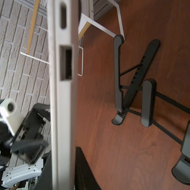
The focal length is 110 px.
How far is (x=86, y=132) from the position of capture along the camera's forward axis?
1.694ft

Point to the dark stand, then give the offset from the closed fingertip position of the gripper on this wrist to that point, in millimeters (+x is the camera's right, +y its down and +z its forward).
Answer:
(134, 73), offset (145, -113, 297)

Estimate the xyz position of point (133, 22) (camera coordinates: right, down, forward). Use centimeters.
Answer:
(13.4, -25.1, 44.1)

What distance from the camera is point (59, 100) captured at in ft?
0.144

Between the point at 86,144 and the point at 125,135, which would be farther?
the point at 86,144

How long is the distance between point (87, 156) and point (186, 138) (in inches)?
13.94

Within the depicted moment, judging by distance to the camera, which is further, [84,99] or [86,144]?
[84,99]

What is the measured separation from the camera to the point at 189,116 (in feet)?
0.890

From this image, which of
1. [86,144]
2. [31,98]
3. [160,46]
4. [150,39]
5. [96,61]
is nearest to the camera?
[160,46]

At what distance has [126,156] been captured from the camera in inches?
13.70

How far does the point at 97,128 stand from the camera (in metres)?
0.467

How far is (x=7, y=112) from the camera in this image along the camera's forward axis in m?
0.202

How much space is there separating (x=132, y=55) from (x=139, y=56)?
30 millimetres

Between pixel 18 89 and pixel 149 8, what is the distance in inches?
28.49

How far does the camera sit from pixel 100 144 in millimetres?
434

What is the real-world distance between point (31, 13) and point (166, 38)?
0.743 m

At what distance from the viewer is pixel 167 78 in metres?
0.316

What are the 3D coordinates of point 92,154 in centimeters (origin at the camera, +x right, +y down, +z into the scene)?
(-1.6, 22.8, 45.6)
